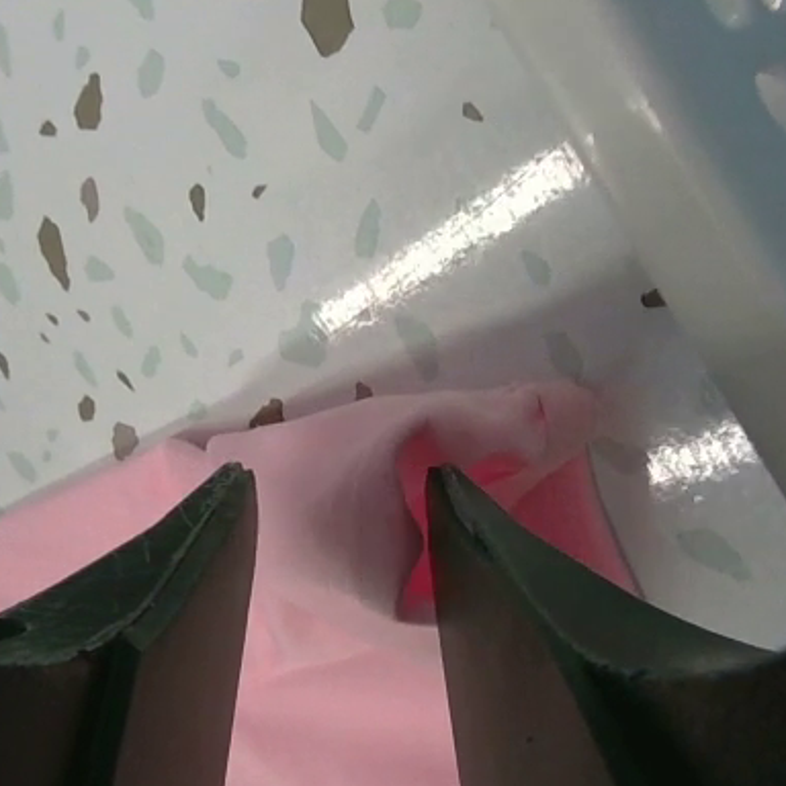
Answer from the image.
So how far away from us is the pink cloth at (340, 754) in this picture (cm)?
=> approximately 25.4 cm
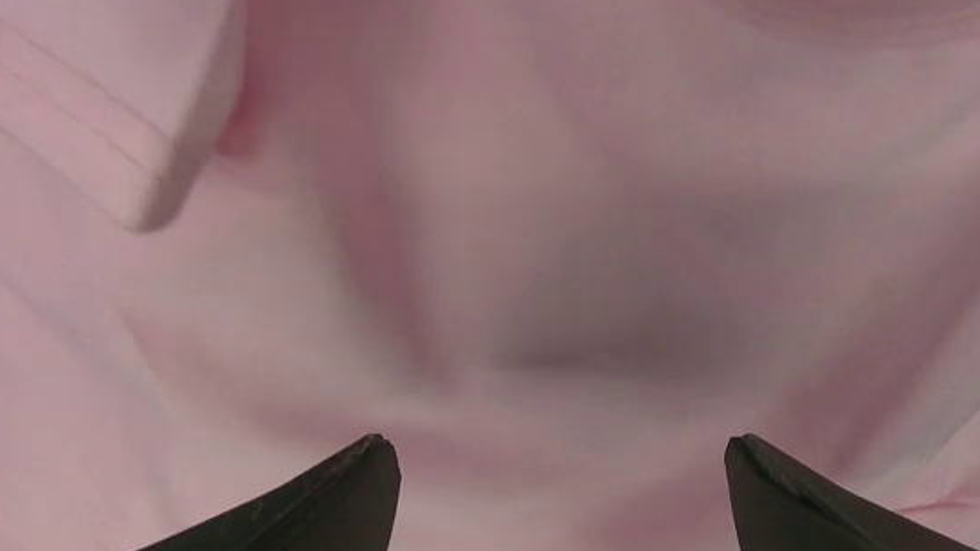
So how far away from us is the pink cloth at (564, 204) in this picture (cm)?
=> approximately 15.3 cm
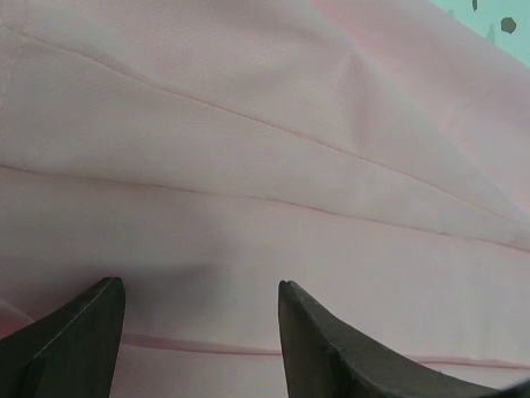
So how far away from us is the pink cloth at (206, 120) in this picture (cm)?
=> approximately 15.8 cm
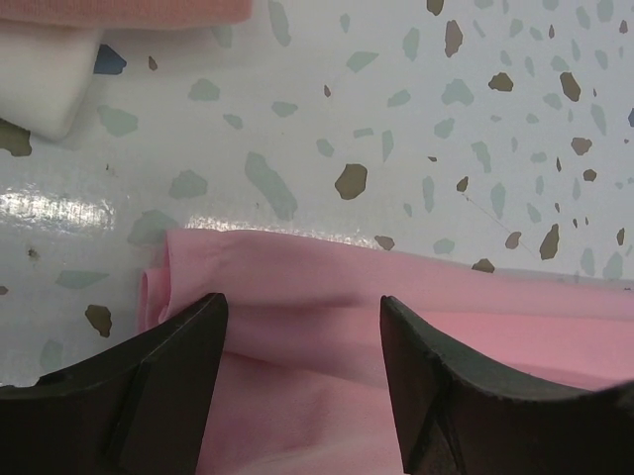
So how far away from us is the pink cloth at (300, 405) in this picture (cm)?
=> approximately 16.2 cm
